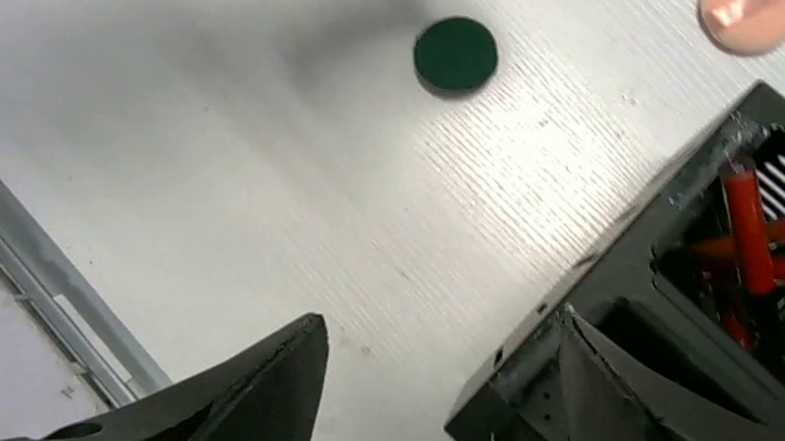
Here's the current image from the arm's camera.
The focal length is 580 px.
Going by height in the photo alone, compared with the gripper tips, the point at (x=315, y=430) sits lower.
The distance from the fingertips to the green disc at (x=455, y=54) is 10.3 inches.
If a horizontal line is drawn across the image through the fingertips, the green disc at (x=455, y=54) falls above it.
